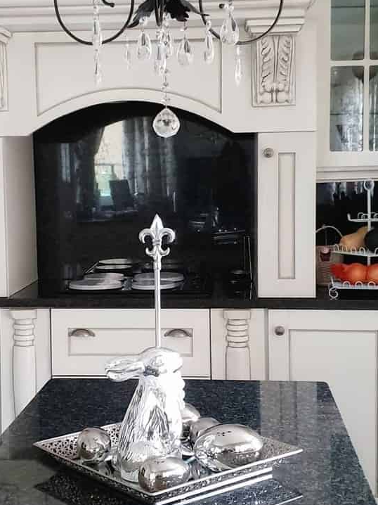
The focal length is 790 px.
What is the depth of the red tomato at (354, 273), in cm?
280.3
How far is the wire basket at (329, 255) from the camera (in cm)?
303.3
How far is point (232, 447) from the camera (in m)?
1.37
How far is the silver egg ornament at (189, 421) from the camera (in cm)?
154.7
